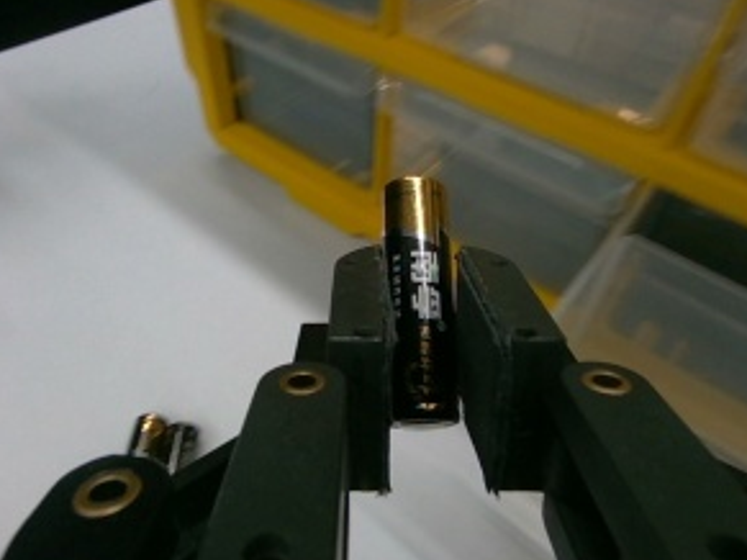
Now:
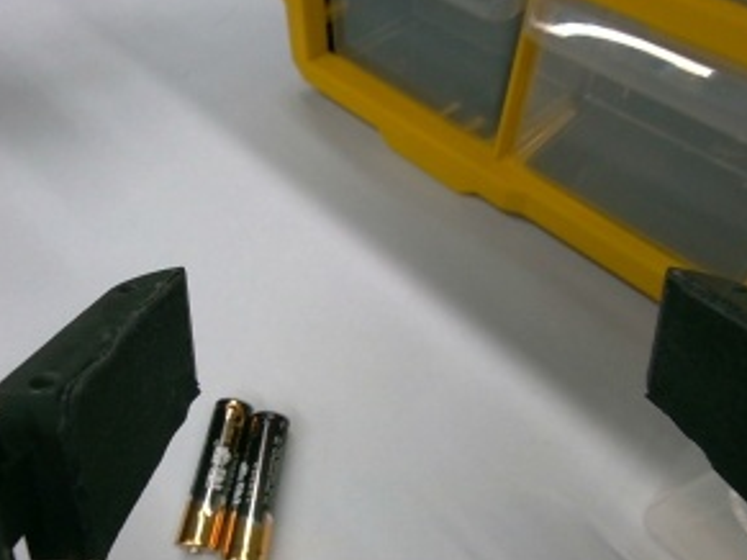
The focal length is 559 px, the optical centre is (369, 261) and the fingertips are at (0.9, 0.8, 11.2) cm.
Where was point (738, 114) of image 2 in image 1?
[527, 161]
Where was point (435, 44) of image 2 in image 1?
[320, 115]
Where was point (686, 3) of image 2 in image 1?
[480, 83]
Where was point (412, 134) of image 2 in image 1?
[308, 188]
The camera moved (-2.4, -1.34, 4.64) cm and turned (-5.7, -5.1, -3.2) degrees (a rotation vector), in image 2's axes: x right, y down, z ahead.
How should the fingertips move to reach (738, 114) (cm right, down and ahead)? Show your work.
Same point in image 1: (527, 161)
Lens distortion: small
Without the rotation = (527, 161) rotated by (5.7, 5.1, 3.2) degrees = (594, 109)
Shift in x = 594 - 738 = -144 px
Pixels from centre = 594 - 369 = 225 px
Depth = (focal length × move right - pixels from centre × move ahead) / shift = (559 × (-2.4) - 225 × 4.64) / (-144) = (-1341.6 - 1044) / (-144) = -2385.6 / (-144) = 16.6 cm
Right of the camera = (x - centre x) × depth / focal length = (738 - 369) × 16.6 / 559 = 11.0 cm
Down from the camera = (y - centre y) × depth / focal length = (114 - 261) × 16.6 / 559 = -4.4 cm
From the fingertips = (right, down, depth) - fingertips = (11.0, -4.4, 16.6) - (0.9, 0.8, 11.2) = (10.1, -5.2, 5.4) cm
Between the fingers? no
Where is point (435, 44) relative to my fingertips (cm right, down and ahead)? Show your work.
Same point in image 1: (320, 115)
Lens distortion: small
Without the rotation = (320, 115) rotated by (5.7, 5.1, 3.2) degrees = (379, 53)
Shift in x = 379 - 435 = -56 px
Pixels from centre = 379 - 369 = 10 px
Depth = (focal length × move right - pixels from centre × move ahead) / shift = (559 × (-2.4) - 10 × 4.64) / (-56) = (-1341.6 - 46.4) / (-56) = -1388 / (-56) = 24.8 cm
Right of the camera = (x - centre x) × depth / focal length = (435 - 369) × 24.8 / 559 = 2.9 cm
Down from the camera = (y - centre y) × depth / focal length = (44 - 261) × 24.8 / 559 = -9.6 cm
From the fingertips = (right, down, depth) - fingertips = (2.9, -9.6, 24.8) - (0.9, 0.8, 11.2) = (2.0, -10.4, 13.6) cm
Between the fingers? no
